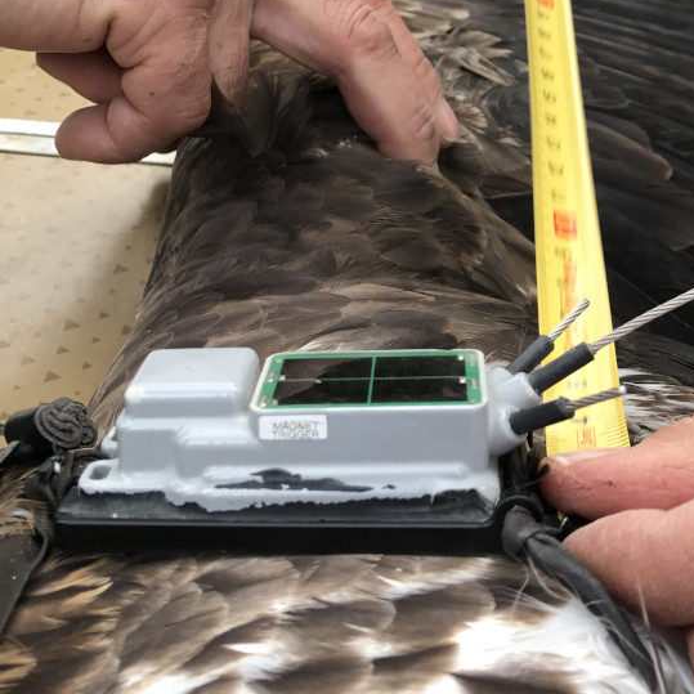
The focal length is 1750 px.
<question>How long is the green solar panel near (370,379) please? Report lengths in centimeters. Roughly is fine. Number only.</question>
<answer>4</answer>
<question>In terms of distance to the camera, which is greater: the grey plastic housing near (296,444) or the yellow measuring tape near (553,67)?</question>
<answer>yellow measuring tape</answer>
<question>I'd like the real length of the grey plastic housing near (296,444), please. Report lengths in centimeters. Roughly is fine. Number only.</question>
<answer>8</answer>
